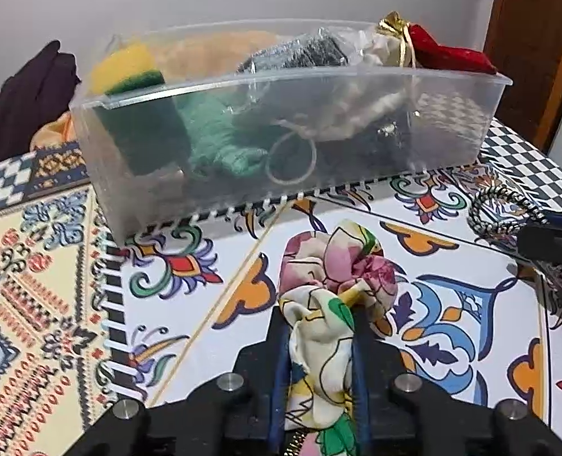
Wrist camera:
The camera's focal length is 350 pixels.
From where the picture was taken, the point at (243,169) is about 17.2 cm away.
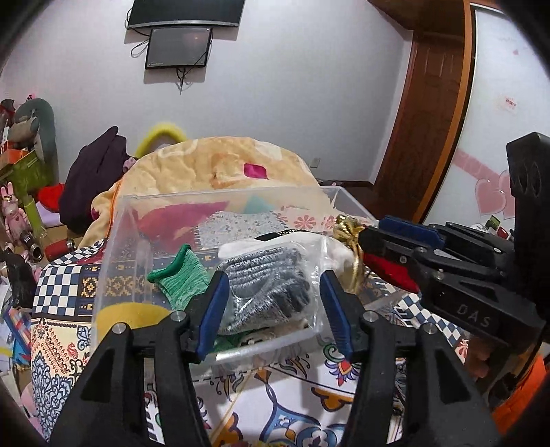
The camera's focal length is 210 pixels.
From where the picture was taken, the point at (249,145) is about 76.1 cm away.
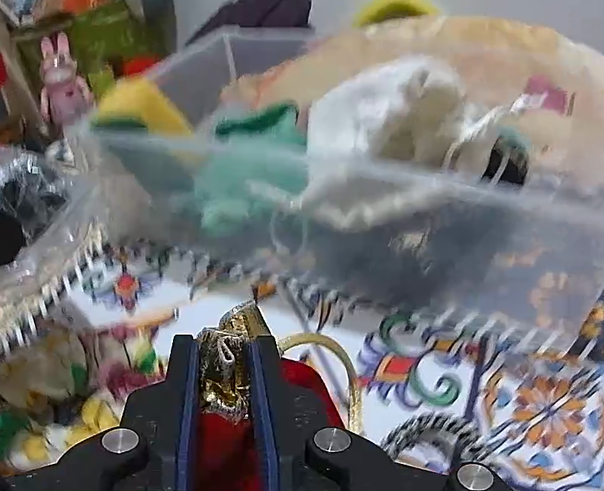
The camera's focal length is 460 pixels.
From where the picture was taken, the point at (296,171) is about 17.4 cm away.
